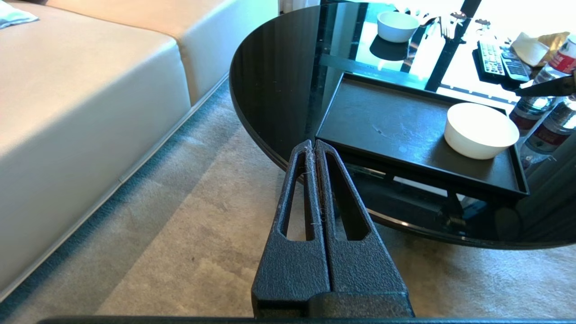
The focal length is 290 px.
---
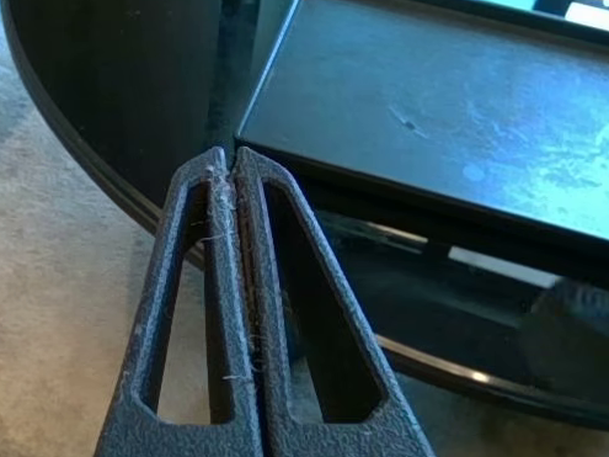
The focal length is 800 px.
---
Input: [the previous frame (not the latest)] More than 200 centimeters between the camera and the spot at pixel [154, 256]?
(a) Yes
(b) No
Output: (b) No
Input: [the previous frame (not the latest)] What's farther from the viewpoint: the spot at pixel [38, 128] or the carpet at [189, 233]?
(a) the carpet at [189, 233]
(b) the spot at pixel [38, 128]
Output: (a) the carpet at [189, 233]
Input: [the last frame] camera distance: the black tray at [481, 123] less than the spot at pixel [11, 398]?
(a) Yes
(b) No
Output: (a) Yes
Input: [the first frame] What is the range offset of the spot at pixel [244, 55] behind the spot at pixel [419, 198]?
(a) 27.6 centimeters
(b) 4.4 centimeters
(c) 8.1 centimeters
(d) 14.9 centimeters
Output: (a) 27.6 centimeters
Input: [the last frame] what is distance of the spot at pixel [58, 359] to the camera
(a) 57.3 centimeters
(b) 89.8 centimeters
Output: (b) 89.8 centimeters
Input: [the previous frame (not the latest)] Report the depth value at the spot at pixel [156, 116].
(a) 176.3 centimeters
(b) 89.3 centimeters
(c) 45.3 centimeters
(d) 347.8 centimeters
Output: (b) 89.3 centimeters
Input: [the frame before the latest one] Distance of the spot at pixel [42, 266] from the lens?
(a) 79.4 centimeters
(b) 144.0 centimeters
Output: (a) 79.4 centimeters
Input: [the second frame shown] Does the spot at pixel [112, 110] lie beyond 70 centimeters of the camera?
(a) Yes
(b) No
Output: (b) No
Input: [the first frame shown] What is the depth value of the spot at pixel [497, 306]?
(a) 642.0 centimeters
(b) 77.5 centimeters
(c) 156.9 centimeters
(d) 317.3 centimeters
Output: (b) 77.5 centimeters
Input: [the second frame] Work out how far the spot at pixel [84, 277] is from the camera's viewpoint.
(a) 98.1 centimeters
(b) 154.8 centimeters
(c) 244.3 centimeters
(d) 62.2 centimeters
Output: (a) 98.1 centimeters
